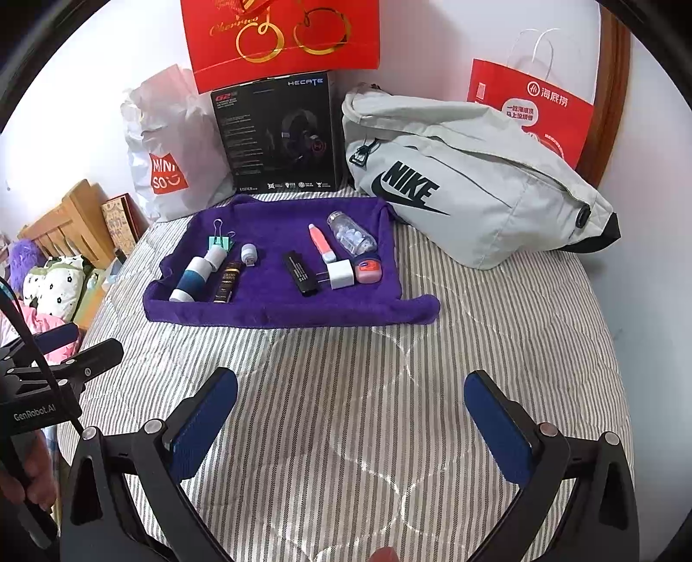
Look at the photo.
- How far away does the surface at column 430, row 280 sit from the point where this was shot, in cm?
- That's 34 centimetres.
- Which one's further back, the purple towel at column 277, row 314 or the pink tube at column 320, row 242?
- The pink tube sits farther back.
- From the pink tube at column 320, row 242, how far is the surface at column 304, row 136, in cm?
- Around 20 centimetres, point to point.
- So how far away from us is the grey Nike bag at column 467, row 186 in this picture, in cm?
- Close to 28 centimetres.
